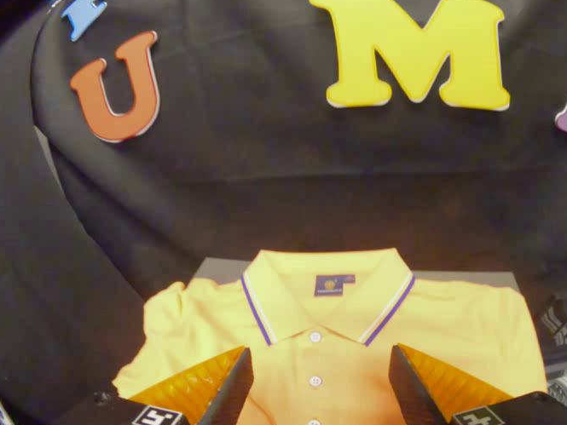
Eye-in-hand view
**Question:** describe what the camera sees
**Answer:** A yellow polo shirt with a striped collar is laid out in front of a black cloth with colorful letters on it, with two gripper fingers at the bottom of the view.

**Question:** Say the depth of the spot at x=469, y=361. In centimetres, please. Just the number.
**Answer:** 18.0

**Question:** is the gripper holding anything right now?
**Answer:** No, the jaws are open with nothing gripped between them.

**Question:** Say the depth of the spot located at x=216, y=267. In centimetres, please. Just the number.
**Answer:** 37.9

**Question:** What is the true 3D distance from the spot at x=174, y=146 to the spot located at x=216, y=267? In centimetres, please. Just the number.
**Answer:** 47.8

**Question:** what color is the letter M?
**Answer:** The letter M is yellow.

